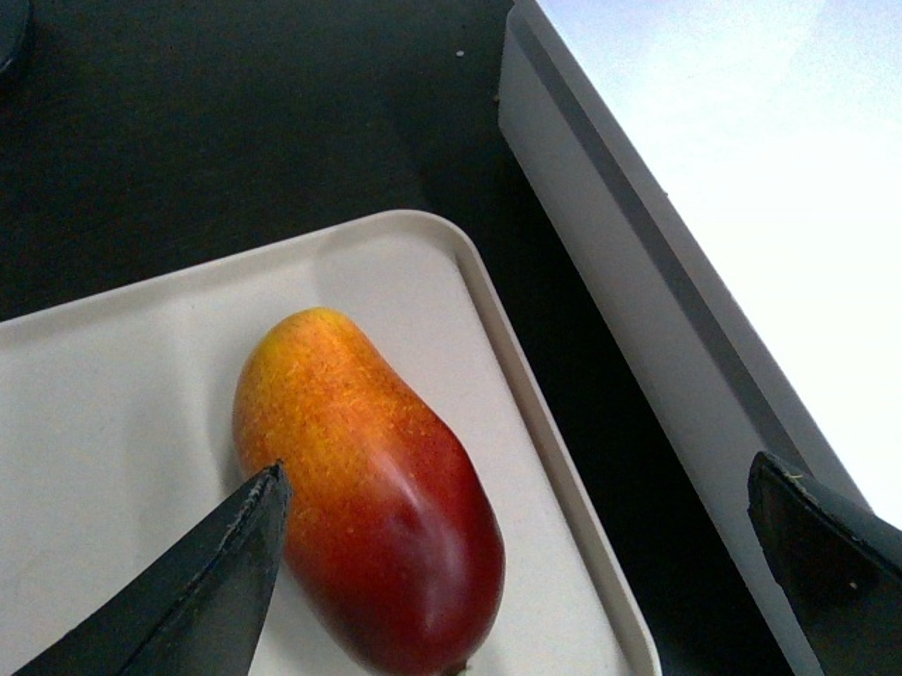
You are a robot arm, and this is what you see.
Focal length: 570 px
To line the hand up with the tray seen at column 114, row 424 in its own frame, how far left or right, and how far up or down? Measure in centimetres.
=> 14.1 centimetres left; 6.3 centimetres down
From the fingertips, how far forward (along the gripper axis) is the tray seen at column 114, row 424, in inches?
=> Approx. 3.8 inches
